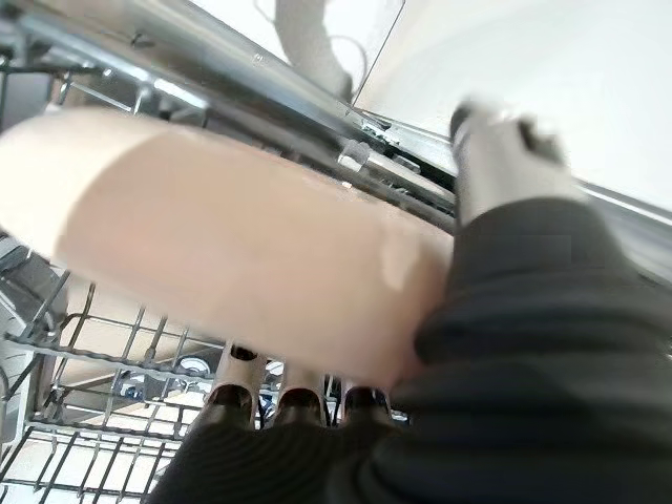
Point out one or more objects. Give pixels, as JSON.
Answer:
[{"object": "cream plate", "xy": [232, 240]}]

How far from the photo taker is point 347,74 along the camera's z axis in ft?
2.054
